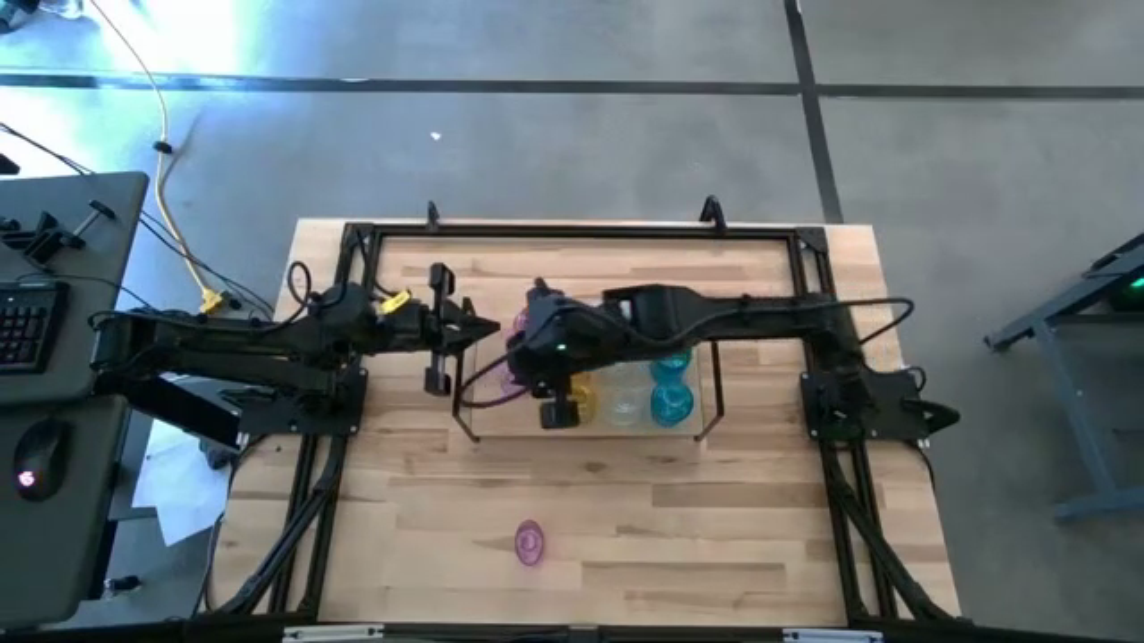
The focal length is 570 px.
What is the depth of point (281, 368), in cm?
88.1
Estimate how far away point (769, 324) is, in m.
0.624
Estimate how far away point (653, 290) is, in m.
0.614
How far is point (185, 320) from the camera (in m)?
0.724
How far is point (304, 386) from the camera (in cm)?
88.2
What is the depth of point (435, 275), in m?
0.782
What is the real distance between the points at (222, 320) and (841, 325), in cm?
78.9
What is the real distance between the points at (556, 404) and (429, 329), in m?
0.221
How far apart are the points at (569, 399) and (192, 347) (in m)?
0.492
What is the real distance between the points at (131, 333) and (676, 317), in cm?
69.5
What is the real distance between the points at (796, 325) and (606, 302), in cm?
21.1
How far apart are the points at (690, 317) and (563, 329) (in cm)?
13.7
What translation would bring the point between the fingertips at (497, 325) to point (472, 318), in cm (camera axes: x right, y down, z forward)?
-3.4, -1.0, -0.3
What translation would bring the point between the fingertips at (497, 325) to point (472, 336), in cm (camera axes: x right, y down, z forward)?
-3.3, 1.5, -0.8
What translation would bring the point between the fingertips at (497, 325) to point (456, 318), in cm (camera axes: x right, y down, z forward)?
-5.5, -1.0, -0.6
